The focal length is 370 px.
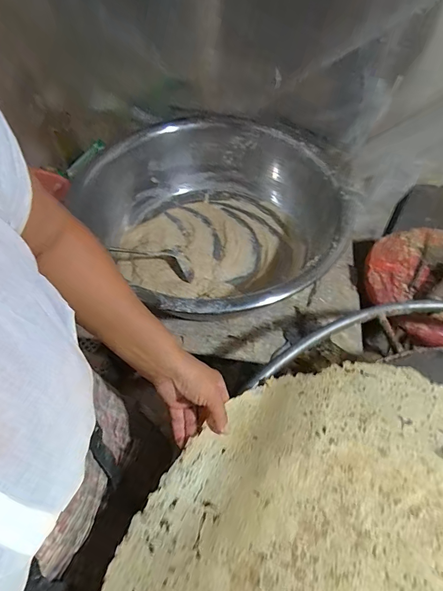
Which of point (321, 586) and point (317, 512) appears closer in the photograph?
point (321, 586)

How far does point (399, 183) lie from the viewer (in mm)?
888

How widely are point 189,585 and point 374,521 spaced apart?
0.21 m

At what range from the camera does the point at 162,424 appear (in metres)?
0.72

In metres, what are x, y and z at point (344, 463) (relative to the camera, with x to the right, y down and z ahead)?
(0.150, 0.205, 0.451)

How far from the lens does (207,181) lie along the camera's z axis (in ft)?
3.39

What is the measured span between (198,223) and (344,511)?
2.477 ft

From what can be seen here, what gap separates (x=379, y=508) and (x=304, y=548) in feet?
0.32

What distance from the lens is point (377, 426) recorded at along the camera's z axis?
0.48 metres

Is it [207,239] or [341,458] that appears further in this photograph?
[207,239]

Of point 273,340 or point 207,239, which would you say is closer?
point 273,340

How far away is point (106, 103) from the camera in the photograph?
0.94 meters

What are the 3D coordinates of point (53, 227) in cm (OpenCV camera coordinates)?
(-18.0, -7.3, 39.6)

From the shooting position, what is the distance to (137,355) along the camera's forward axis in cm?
42.7

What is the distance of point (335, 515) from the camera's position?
0.42 metres

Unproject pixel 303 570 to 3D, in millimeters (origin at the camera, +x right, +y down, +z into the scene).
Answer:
(87, 292, 390)

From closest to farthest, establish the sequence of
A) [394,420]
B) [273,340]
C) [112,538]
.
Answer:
[394,420], [112,538], [273,340]

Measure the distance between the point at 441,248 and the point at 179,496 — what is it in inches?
30.55

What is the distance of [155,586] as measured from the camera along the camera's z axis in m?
0.39

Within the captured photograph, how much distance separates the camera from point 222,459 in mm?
467

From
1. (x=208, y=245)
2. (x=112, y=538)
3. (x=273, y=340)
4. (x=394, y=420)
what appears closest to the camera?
(x=394, y=420)

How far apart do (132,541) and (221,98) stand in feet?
3.27

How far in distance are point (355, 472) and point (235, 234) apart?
0.65 m
